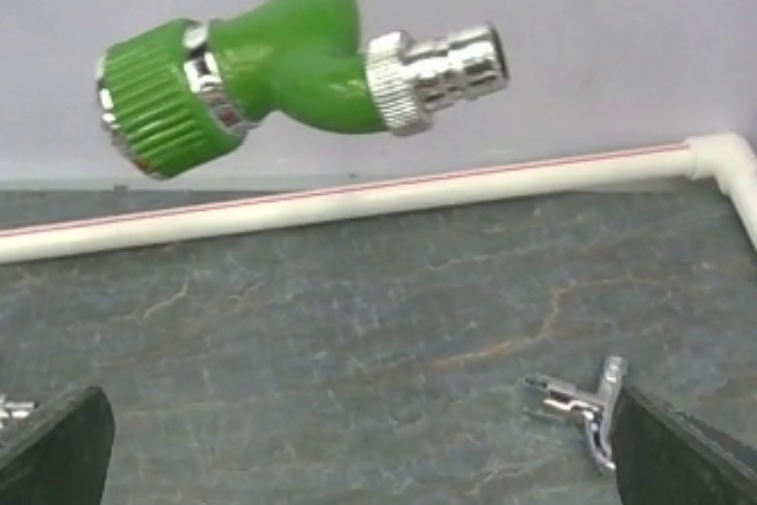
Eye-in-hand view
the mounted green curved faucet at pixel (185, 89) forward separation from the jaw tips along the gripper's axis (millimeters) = 100
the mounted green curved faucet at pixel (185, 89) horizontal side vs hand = left
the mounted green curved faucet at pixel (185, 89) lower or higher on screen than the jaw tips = higher
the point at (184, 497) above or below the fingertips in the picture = below
